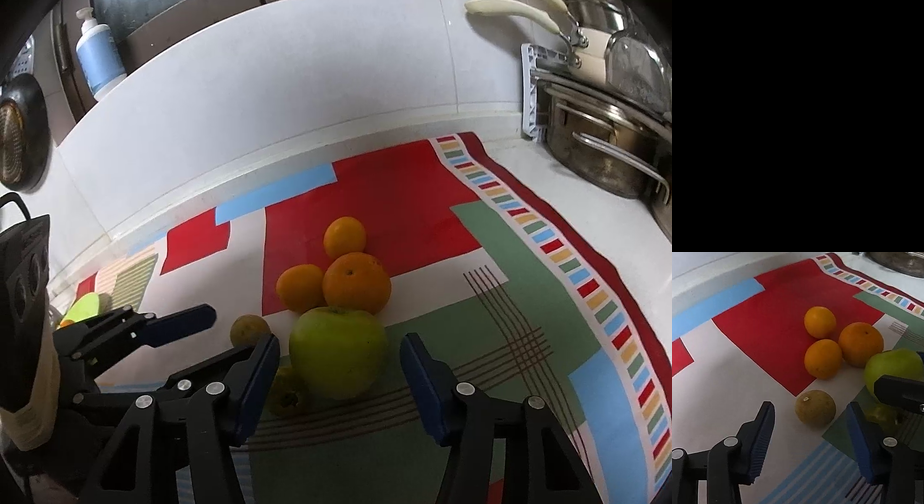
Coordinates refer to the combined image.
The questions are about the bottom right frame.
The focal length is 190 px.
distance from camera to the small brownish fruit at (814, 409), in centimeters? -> 12.4 centimeters
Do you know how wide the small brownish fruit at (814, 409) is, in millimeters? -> 30 millimeters
